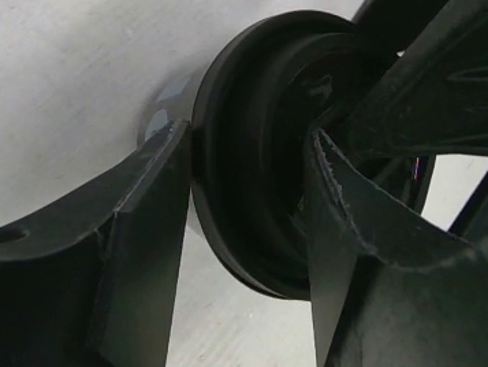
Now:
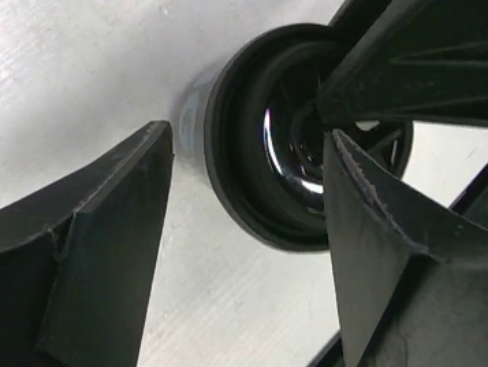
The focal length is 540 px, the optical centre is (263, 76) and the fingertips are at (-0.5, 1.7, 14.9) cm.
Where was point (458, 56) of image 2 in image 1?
out of view
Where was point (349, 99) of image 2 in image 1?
[391, 127]
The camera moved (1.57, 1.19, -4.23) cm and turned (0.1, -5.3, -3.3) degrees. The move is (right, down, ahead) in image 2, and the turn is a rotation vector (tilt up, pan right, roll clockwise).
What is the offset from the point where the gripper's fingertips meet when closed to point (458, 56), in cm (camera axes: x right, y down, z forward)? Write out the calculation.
Match in image 1: out of view, so can't triangulate
Estimated depth ≈ 17.1 cm
Right of the camera = (x - centre x) * depth / focal length = (458 - 263) * 17.1 / 540 = 6.2 cm
Down from the camera = (y - centre y) * depth / focal length = (56 - 76) * 17.1 / 540 = -0.6 cm
From the fingertips = (right, down, depth) - fingertips = (6.2, -0.6, 17.1) - (-0.5, 1.7, 14.9) = (6.7, -2.3, 2.2) cm
Would closing now pinch that exact spot? no
